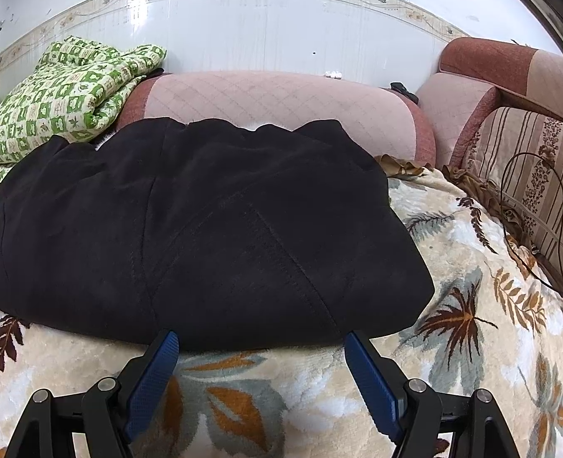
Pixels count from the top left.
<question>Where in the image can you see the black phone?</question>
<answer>No black phone in view</answer>
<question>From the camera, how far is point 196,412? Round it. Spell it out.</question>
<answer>Thirteen centimetres</answer>
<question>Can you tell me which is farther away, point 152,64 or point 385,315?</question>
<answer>Point 152,64</answer>
